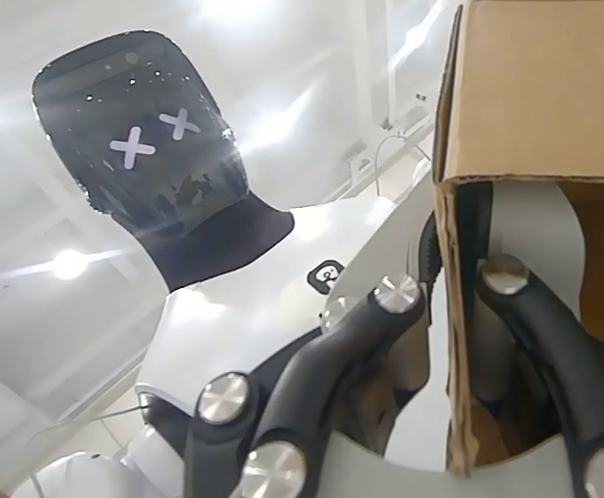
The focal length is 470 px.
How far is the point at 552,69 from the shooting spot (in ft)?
0.29

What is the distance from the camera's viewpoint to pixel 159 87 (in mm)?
501

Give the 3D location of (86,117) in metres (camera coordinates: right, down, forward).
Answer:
(-0.202, -0.126, 0.487)

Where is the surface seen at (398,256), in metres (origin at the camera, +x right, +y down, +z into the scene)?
(0.020, 0.002, 0.097)

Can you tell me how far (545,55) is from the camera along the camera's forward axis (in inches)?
3.70

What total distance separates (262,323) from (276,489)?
1.166 feet

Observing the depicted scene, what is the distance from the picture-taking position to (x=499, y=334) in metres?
0.08

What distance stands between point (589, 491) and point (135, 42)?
21.45 inches

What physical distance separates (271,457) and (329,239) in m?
0.39

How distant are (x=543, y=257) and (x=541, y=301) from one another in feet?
0.05

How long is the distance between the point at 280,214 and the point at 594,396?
474 mm

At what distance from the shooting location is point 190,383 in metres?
0.43

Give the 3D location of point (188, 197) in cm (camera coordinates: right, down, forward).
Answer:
(-11.1, -5.4, 51.6)

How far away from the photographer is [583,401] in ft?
0.20

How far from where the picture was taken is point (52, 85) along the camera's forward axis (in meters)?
0.48

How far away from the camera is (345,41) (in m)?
4.16

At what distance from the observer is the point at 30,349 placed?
4.78 metres
